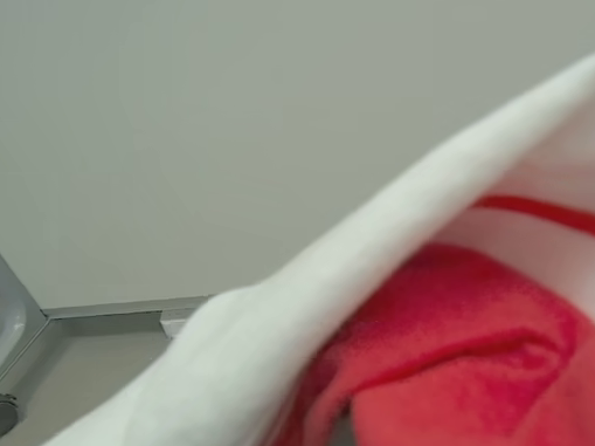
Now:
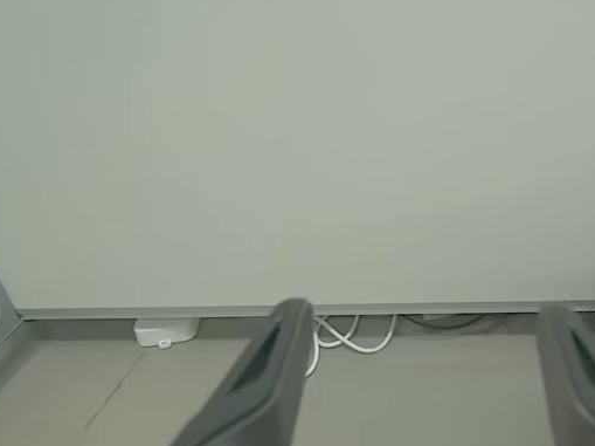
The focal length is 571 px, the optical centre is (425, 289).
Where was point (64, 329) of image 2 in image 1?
[93, 325]
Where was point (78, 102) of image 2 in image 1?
[69, 93]
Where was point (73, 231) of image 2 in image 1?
[84, 227]
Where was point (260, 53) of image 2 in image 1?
[250, 20]
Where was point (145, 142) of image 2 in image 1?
[143, 129]
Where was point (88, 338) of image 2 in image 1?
[116, 333]
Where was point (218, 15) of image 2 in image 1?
out of view
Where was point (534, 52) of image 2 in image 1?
out of view
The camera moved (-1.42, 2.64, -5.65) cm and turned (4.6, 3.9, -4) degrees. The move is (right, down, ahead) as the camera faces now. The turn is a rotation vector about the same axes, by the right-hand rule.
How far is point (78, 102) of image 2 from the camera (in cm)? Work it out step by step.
Match in image 1: (69, 93)
Lens distortion: small
With the camera's turn undone = (69, 93) rotated by (-4.6, -3.9, 4) degrees = (37, 110)
Parallax in x = 37 - 78 = -41 px
Pixels from centre = 37 - 425 = -388 px
Depth = (focal length · move right - pixels from centre · move ahead) / parallax = (571 · (-1.42) - (-388) · (-5.65)) / (-41) = (-810.82 - 2192.2) / (-41) = -3003.02 / (-41) = 73.2 cm
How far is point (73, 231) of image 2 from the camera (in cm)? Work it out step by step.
Match in image 1: (84, 227)
Lens distortion: small
With the camera's turn undone = (84, 227) rotated by (-4.6, -3.9, 4) degrees = (36, 246)
Parallax in x = 36 - 73 = -37 px
Pixels from centre = 36 - 425 = -389 px
Depth = (focal length · move right - pixels from centre · move ahead) / parallax = (571 · (-1.42) - (-389) · (-5.65)) / (-37) = (-810.82 - 2197.85) / (-37) = -3008.67 / (-37) = 81.3 cm
